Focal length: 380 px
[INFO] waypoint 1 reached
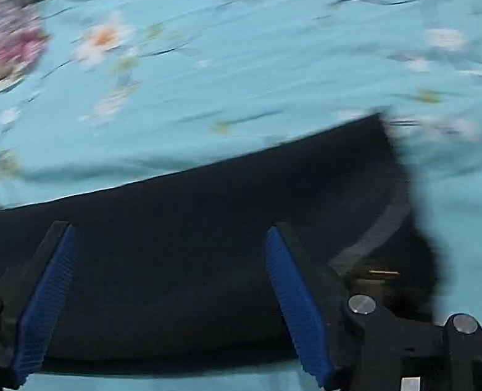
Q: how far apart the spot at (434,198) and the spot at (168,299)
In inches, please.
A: 5.9 inches
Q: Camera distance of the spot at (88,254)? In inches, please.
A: 9.0 inches
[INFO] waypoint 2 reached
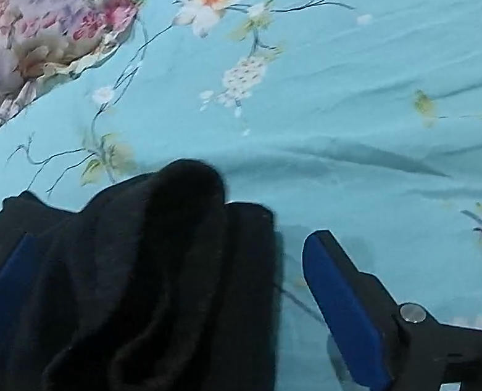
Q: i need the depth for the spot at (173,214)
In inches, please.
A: 6.0 inches
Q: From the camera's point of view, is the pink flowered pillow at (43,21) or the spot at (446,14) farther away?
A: the pink flowered pillow at (43,21)
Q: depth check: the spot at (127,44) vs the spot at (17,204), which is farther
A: the spot at (127,44)
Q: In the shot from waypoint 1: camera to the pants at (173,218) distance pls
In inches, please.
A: 8.7 inches
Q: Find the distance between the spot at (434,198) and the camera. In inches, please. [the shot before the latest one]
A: 7.3 inches
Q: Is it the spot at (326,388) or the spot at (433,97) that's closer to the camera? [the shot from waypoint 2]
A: the spot at (326,388)
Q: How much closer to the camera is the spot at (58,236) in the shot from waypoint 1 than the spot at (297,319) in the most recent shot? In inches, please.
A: 2.7 inches
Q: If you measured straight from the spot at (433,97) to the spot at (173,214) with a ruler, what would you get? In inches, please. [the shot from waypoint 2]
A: 5.8 inches
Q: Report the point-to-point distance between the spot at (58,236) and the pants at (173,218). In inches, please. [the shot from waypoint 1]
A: 4.8 inches
